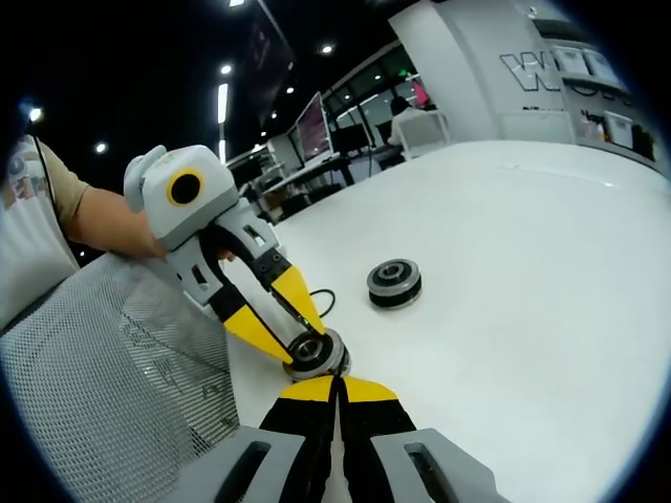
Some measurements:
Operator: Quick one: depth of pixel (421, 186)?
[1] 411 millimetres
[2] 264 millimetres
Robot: 1
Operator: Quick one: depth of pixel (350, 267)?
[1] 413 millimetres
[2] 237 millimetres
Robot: 2
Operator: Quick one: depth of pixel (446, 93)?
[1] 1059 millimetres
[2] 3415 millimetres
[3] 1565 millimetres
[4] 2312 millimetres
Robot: 3
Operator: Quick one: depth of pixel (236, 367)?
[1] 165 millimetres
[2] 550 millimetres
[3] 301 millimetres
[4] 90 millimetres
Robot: 1
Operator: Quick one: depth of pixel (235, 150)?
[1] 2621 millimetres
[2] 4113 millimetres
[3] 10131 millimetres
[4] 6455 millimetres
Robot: 2
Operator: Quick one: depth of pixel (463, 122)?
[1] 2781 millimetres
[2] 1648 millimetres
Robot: 2
